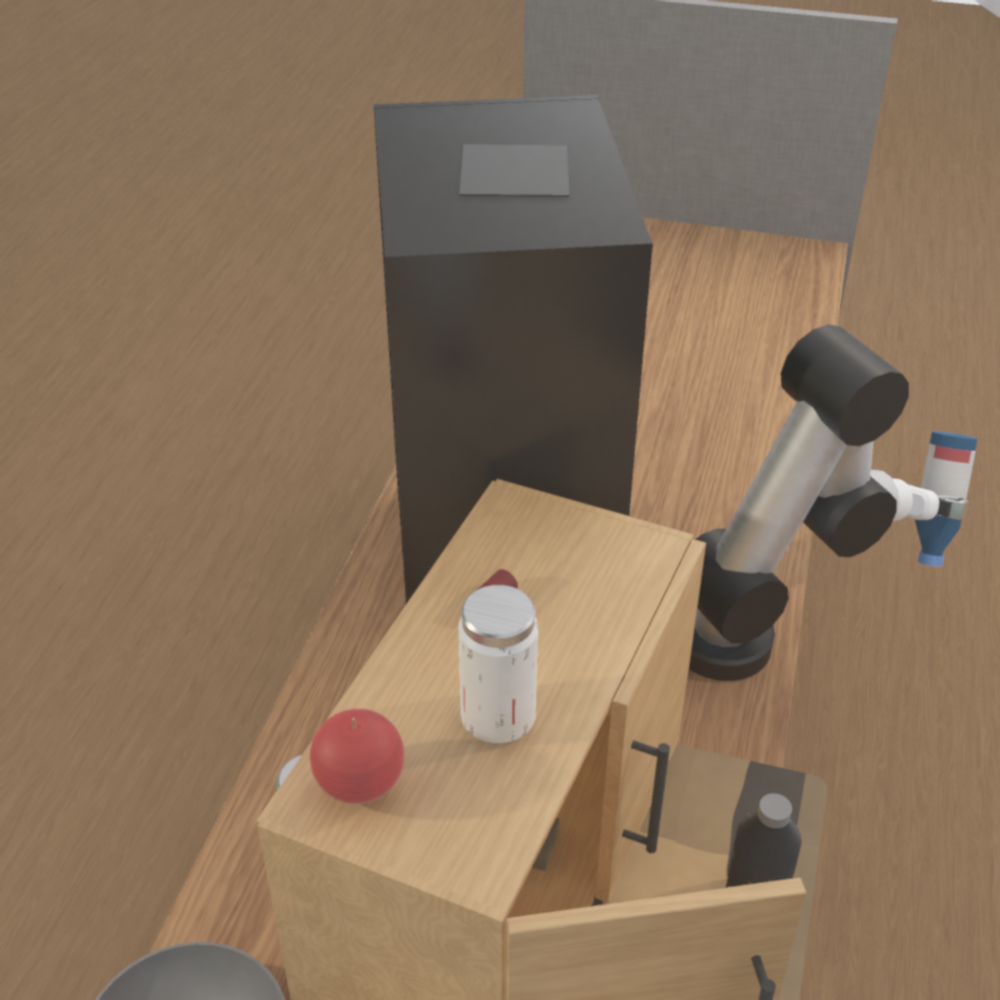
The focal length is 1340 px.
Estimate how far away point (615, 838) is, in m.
1.29
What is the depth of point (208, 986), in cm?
127.5
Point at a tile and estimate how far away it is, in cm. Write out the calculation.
Location: (514, 170)
Edge pixels: (461, 171), (567, 171)
Span in the image = 567 - 461 = 106 px
True span ~ 10.7 cm
Depth = focal length * true span / span in the image = 1340 * 10.7 / 106 = 135.3 cm
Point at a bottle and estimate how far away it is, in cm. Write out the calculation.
Location: (765, 844)
Edge pixels: (735, 837), (799, 850)
Span in the image = sqrt((799 - 735)**2 + (850 - 837)**2) = 65 px
True span ~ 6.0 cm
Depth = focal length * true span / span in the image = 1340 * 6.0 / 65 = 123.7 cm
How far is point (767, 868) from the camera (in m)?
1.27
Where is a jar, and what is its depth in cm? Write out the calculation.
Location: (498, 663)
Edge pixels: (459, 664), (536, 664)
Span in the image = 536 - 459 = 77 px
True span ~ 6.2 cm
Depth = focal length * true span / span in the image = 1340 * 6.2 / 77 = 107.9 cm
